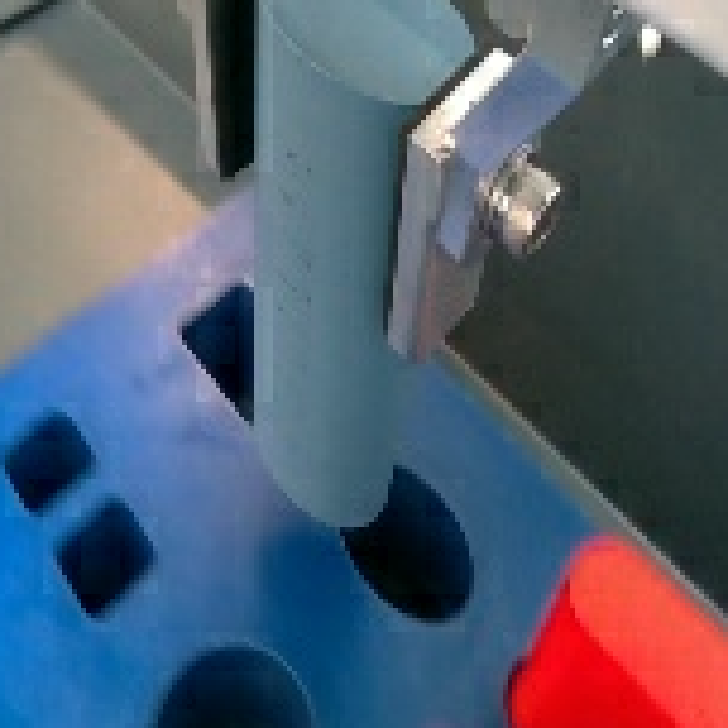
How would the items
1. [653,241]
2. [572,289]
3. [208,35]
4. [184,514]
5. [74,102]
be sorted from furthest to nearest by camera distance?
1. [74,102]
2. [572,289]
3. [653,241]
4. [184,514]
5. [208,35]

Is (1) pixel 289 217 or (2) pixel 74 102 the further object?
(2) pixel 74 102

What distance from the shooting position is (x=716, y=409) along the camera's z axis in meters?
0.260

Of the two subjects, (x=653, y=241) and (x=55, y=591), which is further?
(x=653, y=241)

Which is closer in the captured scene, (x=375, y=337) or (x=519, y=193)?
(x=519, y=193)

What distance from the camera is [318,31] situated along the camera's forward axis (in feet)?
0.412

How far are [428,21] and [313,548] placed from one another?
12.2cm

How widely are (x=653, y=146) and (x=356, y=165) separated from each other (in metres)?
0.160

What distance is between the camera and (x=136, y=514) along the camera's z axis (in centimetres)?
21.6

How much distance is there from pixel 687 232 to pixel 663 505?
7.6 cm

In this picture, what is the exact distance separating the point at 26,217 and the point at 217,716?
209 millimetres

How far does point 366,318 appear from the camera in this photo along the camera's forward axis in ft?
0.492

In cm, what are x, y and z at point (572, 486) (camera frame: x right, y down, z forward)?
(7.9, 3.5, 29.5)

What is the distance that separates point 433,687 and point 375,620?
20mm

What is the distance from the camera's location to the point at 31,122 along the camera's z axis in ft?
1.220

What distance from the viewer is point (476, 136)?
0.359 feet

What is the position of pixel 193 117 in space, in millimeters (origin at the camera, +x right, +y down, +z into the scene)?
(-89, -97, 384)

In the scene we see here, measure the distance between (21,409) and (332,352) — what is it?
0.126 meters

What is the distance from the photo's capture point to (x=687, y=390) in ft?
0.869

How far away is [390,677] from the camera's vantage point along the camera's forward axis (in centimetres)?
20.1

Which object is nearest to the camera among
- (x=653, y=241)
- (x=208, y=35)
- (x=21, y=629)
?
(x=208, y=35)

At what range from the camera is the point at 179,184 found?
35.8 cm

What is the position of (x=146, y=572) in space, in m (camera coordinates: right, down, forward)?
(-0.067, 0.048, 0.224)
